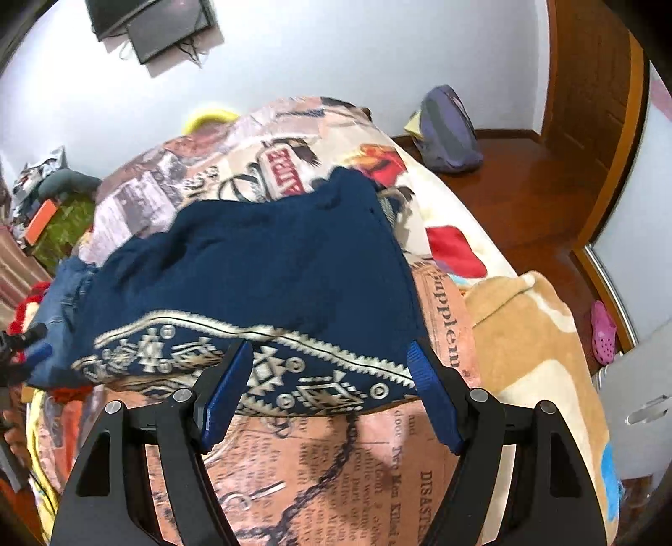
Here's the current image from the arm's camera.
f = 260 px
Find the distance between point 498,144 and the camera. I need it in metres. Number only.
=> 1.235
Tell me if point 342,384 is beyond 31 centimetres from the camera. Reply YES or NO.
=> NO
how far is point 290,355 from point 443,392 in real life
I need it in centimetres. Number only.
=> 13.0
